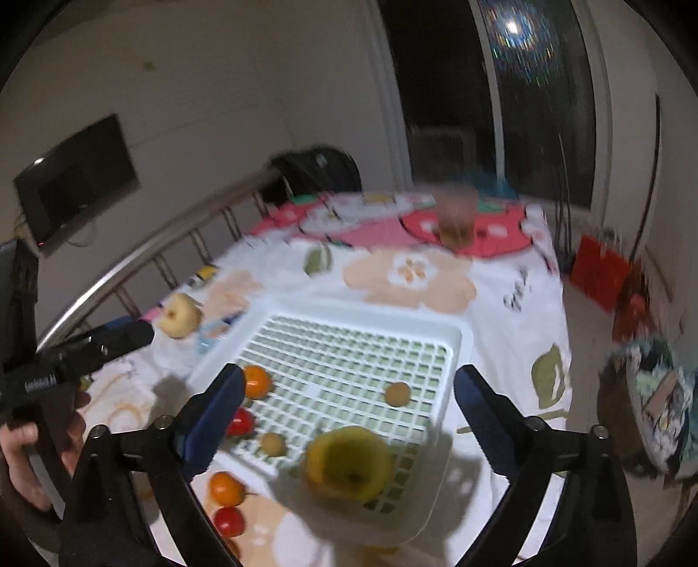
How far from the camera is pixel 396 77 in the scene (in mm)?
1505

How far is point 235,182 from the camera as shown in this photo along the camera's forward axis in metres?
1.81

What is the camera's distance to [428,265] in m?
0.42

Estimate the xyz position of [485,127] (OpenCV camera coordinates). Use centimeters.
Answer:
(96.3, -113.5, 142.4)

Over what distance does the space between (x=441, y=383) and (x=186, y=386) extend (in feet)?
1.04

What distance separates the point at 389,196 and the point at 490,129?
4.459 ft

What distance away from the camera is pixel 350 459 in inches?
6.13

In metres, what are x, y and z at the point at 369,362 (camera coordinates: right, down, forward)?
(0.027, 0.084, 0.307)

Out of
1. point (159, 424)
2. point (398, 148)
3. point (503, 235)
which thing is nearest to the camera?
point (159, 424)

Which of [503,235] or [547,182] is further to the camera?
[547,182]

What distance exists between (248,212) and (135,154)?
3.344ft

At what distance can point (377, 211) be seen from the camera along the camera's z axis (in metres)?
0.69

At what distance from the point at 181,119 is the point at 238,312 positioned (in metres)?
1.74

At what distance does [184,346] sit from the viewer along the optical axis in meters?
0.40

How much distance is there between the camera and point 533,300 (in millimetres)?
332

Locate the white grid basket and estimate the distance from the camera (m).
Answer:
[371, 315], 0.343 m

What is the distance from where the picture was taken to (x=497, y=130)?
1337 mm

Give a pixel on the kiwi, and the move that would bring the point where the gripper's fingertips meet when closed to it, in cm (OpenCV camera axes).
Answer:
(397,394), offset (4.9, 6.4, 11.7)

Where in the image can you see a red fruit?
(229, 521)

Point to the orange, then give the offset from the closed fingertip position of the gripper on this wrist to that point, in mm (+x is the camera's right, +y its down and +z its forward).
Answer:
[256, 382], offset (-103, 67, 151)

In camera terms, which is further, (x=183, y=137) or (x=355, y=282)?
(x=183, y=137)

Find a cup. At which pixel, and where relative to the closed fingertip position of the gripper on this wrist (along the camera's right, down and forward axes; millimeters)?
[456,218], offset (200, -169, 319)
